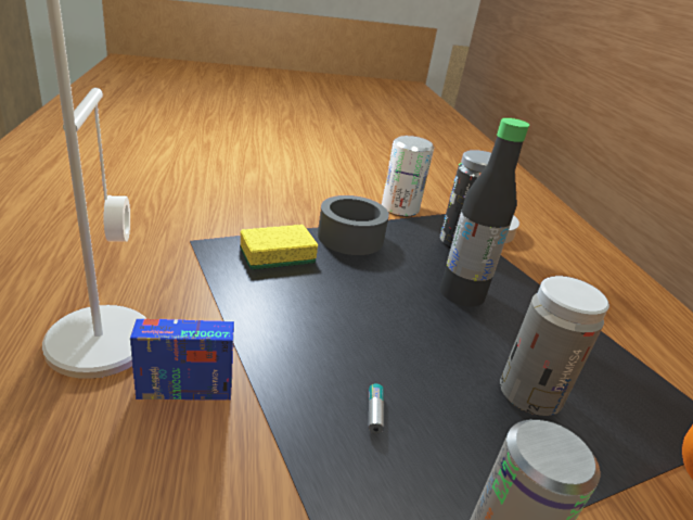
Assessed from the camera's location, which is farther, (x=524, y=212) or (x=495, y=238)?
(x=524, y=212)

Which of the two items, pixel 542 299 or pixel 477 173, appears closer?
pixel 542 299

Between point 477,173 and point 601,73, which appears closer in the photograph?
point 477,173

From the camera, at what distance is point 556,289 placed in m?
0.484

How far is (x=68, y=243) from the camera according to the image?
673 millimetres

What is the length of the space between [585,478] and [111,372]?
1.326ft

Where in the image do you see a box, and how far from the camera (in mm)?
(182,359), 451 mm

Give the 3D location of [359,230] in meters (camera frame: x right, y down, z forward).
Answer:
(0.018, -0.041, 0.729)

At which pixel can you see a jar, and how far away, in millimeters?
(553,344), 479 millimeters

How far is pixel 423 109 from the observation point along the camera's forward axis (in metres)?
1.551

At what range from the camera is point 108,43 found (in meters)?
1.662

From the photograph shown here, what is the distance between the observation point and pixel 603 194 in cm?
115.6

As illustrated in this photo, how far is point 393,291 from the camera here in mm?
682

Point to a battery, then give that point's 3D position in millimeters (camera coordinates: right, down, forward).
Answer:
(375, 408), at (27, 138, 483)

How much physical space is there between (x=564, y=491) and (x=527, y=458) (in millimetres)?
24

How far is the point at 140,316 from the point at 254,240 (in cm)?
19.2

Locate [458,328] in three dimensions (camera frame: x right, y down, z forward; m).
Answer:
(0.134, 0.082, 0.633)

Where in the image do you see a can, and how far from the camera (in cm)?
(527, 505), 30.7 cm

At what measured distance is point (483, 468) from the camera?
1.513ft

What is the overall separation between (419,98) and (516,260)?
3.280ft

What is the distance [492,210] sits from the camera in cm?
60.7
